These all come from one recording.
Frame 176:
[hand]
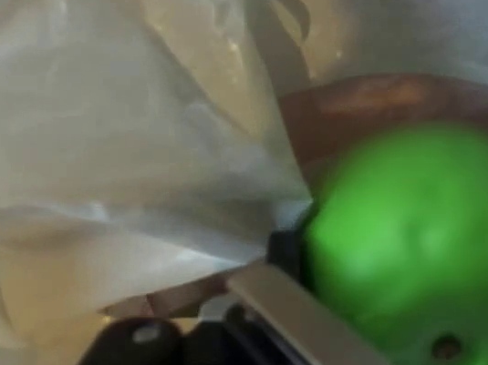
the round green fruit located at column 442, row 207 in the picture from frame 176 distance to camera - 138 mm
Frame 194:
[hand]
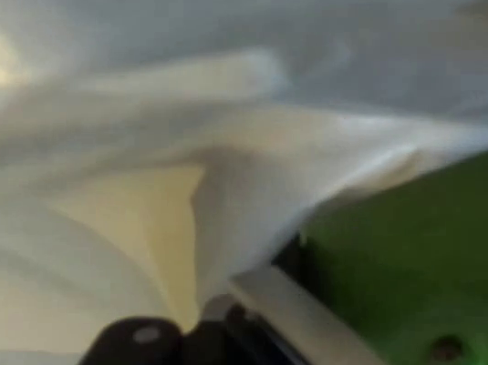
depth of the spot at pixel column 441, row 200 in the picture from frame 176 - 138 mm
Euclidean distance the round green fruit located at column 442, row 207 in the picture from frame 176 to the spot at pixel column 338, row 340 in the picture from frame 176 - 50 mm
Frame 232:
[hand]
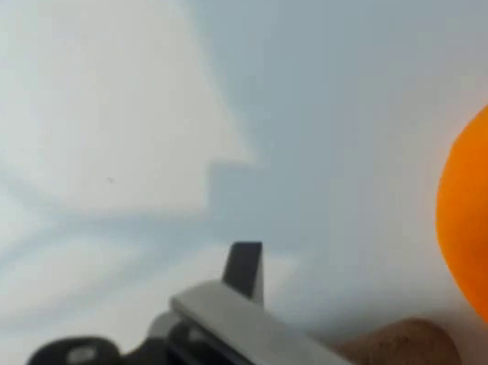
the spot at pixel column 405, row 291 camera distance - 227 mm
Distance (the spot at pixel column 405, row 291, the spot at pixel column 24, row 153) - 146 mm
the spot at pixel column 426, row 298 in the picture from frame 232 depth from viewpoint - 226 mm
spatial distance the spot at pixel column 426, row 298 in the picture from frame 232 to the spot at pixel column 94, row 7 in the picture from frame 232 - 150 mm
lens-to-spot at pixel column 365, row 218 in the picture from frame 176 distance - 142 mm
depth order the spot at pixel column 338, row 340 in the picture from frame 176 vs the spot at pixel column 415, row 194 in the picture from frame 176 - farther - the spot at pixel column 415, row 194 in the picture from frame 176
